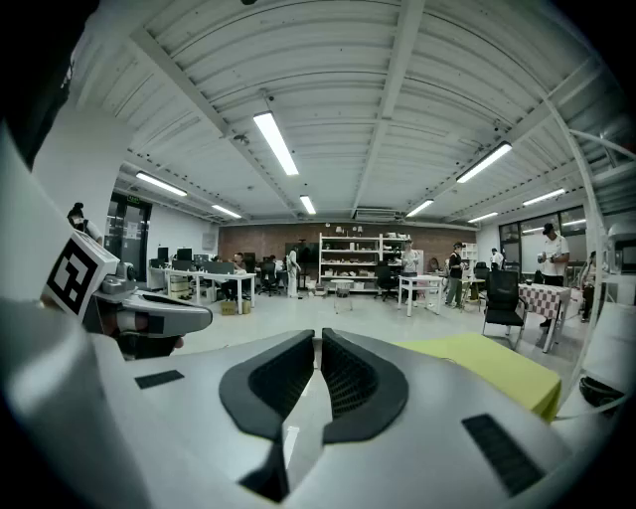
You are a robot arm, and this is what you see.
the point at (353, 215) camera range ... 457.9 centimetres
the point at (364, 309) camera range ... 314.4 centimetres
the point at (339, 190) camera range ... 349.0 centimetres
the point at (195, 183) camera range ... 277.2 centimetres
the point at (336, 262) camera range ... 464.1 centimetres
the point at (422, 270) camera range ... 416.0 centimetres
